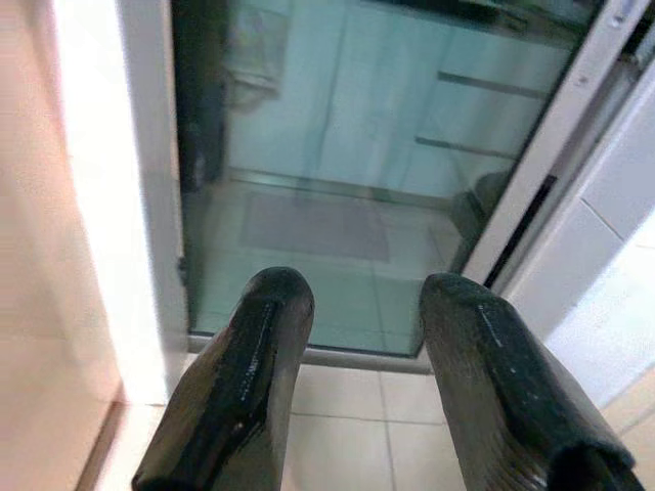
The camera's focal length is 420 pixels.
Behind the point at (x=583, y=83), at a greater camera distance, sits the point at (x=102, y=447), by 8.9 cm.
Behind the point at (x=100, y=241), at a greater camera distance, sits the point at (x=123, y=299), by 9.4 cm.
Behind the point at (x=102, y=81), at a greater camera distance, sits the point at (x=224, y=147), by 34.7 cm.
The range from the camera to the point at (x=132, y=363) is 70.4 cm.
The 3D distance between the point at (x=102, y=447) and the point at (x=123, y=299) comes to 25.5 cm.
